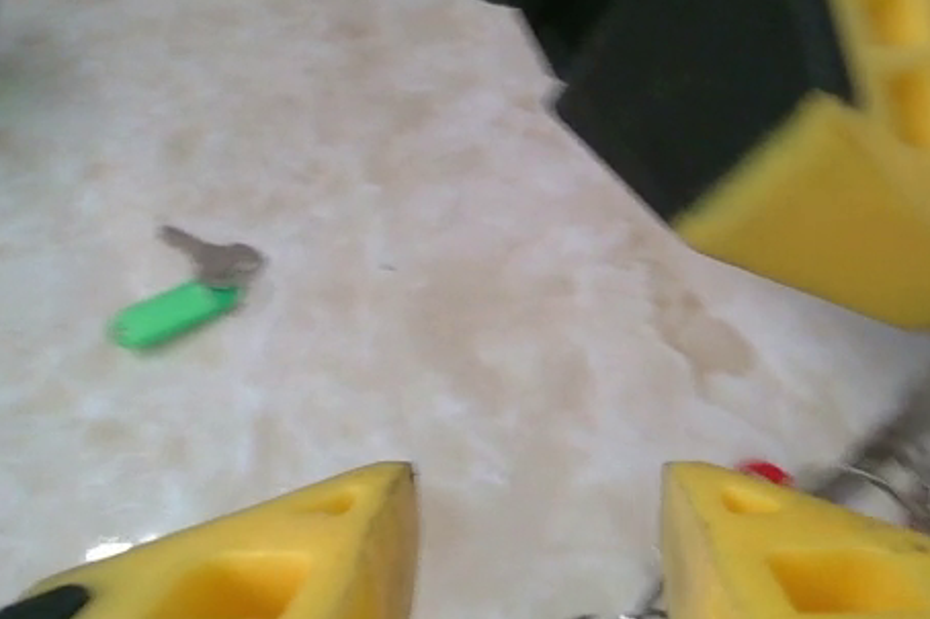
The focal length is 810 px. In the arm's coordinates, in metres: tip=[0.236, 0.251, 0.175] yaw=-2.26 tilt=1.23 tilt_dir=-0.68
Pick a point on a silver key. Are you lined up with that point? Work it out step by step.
Silver key: pixel (224, 265)
Spot straight below the gripper: below the image
Error right in the image ≈ -0.134 m
Error up in the image ≈ 0.171 m
Image right, in the arm's axes = (cos(yaw), sin(yaw)) = (cos(-2.26), sin(-2.26)) = (-0.636, -0.772)
Image up, in the arm's axes = (-sin(yaw), cos(yaw)) = (0.772, -0.636)
Move = error right × image right + error up × image up = -0.134 × (-0.636, -0.772) + 0.171 × (0.772, -0.636) = (0.217, -0.005) m
Target = tip + move = (0.236, 0.251) + (0.217, -0.005) = (0.453, 0.246) m
Length of the move = √(0.217² + (-0.005)²) = 0.217 m
Lined up (within 0.02 m)? 0.217 ≥ 0.02, so no
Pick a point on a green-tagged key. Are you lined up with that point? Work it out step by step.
Green-tagged key: pixel (164, 316)
Spot straight below the gripper: below the image
Error right in the image ≈ -0.148 m
Error up in the image ≈ 0.141 m
Image right, in the arm's axes = (cos(yaw), sin(yaw)) = (cos(-2.26), sin(-2.26)) = (-0.636, -0.772)
Image up, in the arm's axes = (-sin(yaw), cos(yaw)) = (0.772, -0.636)
Move = error right × image right + error up × image up = -0.148 × (-0.636, -0.772) + 0.141 × (0.772, -0.636) = (0.203, 0.025) m
Target = tip + move = (0.236, 0.251) + (0.203, 0.025) = (0.439, 0.276) m
Length of the move = √(0.203² + 0.025²) = 0.205 m
Lined up (within 0.02 m)? 0.205 ≥ 0.02, so no
